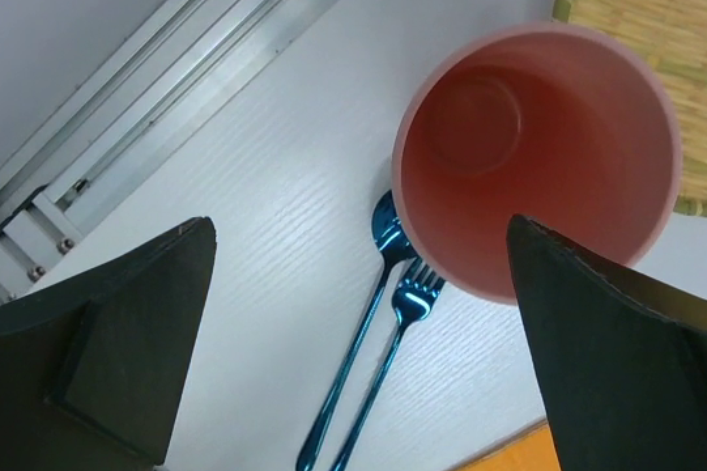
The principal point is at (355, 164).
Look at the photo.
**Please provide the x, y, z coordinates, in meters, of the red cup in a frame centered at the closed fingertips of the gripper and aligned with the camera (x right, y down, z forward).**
(0.091, -0.039, 0.096)

